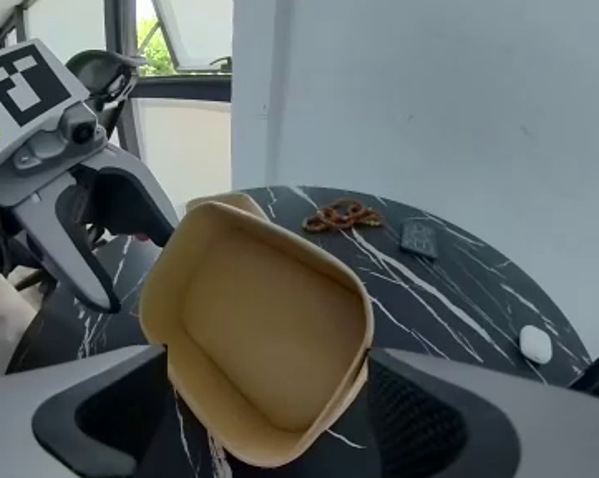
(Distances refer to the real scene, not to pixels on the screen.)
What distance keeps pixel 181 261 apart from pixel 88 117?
12.9 centimetres

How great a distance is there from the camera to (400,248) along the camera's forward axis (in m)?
0.431

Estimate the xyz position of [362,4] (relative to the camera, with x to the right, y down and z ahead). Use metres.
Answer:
(0.142, -0.464, 0.384)

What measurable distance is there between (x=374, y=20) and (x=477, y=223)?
479mm

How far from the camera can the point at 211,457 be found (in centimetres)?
16.0

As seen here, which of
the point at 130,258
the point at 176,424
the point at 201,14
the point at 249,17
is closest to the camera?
the point at 176,424

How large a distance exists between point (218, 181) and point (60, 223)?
1.057m

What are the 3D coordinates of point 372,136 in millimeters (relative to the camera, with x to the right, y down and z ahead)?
(166, -225, 529)

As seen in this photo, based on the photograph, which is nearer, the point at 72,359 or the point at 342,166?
the point at 72,359

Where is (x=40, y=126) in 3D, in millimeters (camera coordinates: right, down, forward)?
(-170, -75, 105)

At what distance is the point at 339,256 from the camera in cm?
39.5

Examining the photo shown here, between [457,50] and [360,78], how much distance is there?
20.2 cm

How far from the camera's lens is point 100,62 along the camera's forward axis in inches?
18.73

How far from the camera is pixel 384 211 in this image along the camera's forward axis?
1.759 ft

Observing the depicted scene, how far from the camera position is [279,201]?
0.521m

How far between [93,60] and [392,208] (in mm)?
878

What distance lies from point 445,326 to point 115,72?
100.6 cm

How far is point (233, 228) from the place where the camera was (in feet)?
0.494

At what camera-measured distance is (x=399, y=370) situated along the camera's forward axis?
68 mm

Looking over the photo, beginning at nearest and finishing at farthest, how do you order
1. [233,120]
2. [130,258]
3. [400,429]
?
1. [400,429]
2. [130,258]
3. [233,120]

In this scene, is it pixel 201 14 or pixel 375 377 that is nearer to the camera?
pixel 375 377

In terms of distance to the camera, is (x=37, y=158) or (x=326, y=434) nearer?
(x=37, y=158)

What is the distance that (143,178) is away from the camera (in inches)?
7.43
